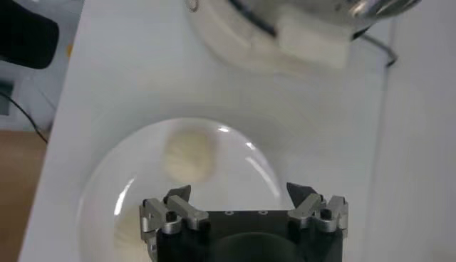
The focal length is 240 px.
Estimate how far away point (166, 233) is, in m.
0.14
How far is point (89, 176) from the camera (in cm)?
34.5
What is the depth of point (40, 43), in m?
0.75
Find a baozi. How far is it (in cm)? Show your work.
Position in the image: (189, 152)
Opposite edges: (163, 154), (215, 157)
Size in the image = √((215 − 163)² + (157 − 154)²) = 52 px
Actual size ≈ 8.3 cm
Distance = focal length × actual size / size in the image = 240 × 8.3 / 52 = 38.3 cm
